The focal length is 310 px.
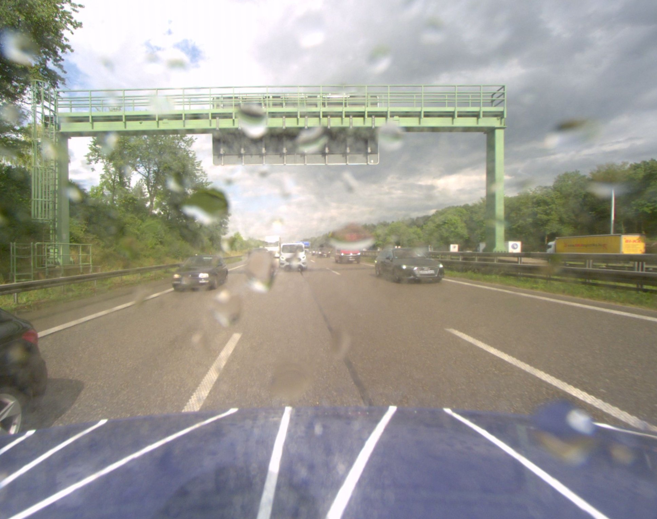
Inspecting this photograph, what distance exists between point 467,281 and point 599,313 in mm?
5719

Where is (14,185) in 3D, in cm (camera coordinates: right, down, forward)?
(-1755, -413, 1488)

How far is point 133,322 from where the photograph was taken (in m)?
6.93

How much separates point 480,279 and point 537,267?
6.24ft

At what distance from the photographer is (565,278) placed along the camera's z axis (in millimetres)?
10252

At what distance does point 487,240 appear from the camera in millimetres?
15569

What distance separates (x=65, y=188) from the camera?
42.2ft

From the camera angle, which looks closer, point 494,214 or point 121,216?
point 494,214

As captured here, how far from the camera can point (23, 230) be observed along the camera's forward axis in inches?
529

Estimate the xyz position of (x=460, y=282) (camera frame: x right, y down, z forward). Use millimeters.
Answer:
(5316, 956, 13701)

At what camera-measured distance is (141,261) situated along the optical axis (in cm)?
2234

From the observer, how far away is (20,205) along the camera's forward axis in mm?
14302

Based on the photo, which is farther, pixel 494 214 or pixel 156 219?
pixel 156 219

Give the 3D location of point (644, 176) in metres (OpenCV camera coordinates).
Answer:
(52.76, -14.22, 59.93)

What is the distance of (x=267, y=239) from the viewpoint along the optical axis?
5423 centimetres

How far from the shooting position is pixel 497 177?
14868 mm

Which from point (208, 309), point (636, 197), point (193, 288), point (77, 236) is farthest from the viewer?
point (636, 197)

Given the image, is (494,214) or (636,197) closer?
(494,214)

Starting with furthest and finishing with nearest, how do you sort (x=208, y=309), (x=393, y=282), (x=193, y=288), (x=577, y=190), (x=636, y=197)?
(x=577, y=190) → (x=636, y=197) → (x=393, y=282) → (x=193, y=288) → (x=208, y=309)

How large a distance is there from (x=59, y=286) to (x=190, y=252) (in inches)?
965

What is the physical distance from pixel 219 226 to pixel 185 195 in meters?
17.6

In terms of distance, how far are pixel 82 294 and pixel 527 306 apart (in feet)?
48.7

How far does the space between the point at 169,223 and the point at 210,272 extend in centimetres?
3039
